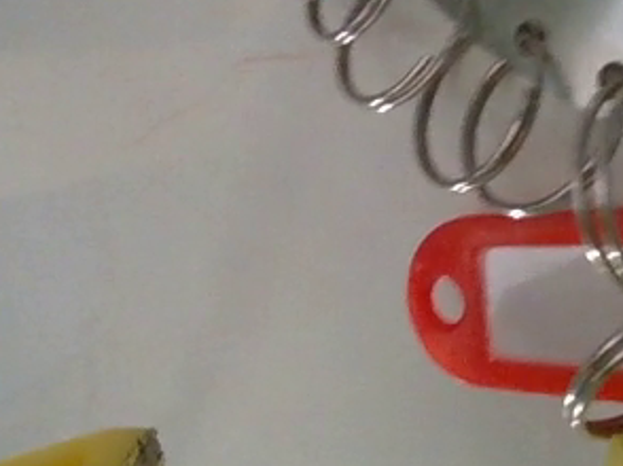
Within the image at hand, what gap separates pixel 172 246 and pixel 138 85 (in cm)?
3.3

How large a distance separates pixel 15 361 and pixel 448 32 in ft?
0.626

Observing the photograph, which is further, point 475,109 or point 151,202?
point 151,202

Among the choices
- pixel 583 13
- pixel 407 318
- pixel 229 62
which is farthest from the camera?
pixel 229 62

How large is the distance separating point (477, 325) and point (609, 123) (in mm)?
31

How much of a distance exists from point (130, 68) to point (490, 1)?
0.092 metres

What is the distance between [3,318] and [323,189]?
0.511ft

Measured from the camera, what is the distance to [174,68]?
159mm

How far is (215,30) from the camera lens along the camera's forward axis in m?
0.147

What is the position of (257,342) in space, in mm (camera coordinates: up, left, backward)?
(-20, 10, -157)

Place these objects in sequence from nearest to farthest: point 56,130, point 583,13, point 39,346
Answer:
point 583,13 → point 56,130 → point 39,346

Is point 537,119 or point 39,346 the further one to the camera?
point 39,346

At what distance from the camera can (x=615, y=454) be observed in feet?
0.297

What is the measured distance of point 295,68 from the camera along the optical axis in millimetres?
133

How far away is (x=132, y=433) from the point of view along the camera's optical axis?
0.091 meters

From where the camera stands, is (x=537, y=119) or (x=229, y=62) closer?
(x=537, y=119)

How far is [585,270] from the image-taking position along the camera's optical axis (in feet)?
0.316

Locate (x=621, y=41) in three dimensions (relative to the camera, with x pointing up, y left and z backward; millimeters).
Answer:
(22, -35, -91)

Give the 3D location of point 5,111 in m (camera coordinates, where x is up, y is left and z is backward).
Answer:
(0.032, 0.080, -0.223)

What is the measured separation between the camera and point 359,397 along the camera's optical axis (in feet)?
0.454

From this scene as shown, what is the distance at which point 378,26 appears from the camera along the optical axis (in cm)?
11.8

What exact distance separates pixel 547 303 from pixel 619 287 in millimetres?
11

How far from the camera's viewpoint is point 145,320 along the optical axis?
0.615 feet
